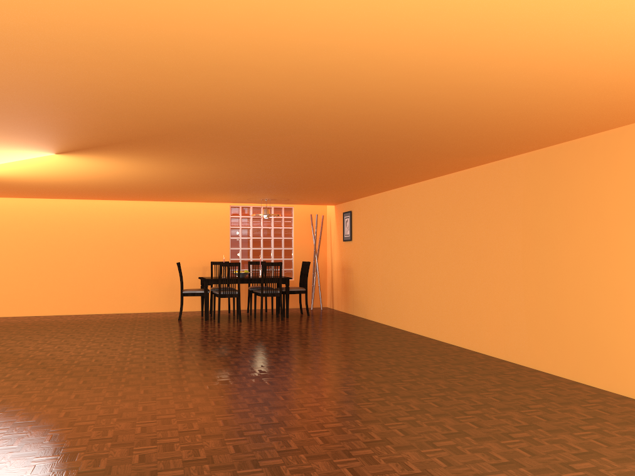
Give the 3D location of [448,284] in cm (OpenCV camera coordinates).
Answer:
(133, 47, 563)

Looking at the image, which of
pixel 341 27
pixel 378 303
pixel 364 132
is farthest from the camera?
pixel 378 303

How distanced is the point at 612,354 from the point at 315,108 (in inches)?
97.8

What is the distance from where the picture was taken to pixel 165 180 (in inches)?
238

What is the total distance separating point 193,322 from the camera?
24.6 ft

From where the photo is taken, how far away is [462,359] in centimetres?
476

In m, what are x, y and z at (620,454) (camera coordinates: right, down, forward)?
(1.36, 0.97, 2.50)

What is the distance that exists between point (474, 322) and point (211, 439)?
316 centimetres

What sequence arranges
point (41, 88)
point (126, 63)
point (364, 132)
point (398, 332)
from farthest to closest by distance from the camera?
point (398, 332) > point (364, 132) > point (41, 88) > point (126, 63)

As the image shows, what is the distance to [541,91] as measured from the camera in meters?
2.78

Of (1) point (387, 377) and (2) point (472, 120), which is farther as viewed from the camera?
(1) point (387, 377)

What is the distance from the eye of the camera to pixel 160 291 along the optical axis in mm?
8789

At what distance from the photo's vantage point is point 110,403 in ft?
11.1

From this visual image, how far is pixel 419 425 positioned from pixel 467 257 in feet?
8.70

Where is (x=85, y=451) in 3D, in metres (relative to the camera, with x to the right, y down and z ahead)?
(-1.06, 0.98, 2.56)

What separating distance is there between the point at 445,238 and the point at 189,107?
3384mm

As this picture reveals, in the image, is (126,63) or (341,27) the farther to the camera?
(126,63)

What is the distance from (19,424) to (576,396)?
326cm

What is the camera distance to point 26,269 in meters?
8.25

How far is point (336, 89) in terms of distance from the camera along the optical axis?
275 cm

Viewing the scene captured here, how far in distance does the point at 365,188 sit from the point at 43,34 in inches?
199

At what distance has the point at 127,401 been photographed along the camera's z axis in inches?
135

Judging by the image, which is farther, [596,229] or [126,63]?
[596,229]
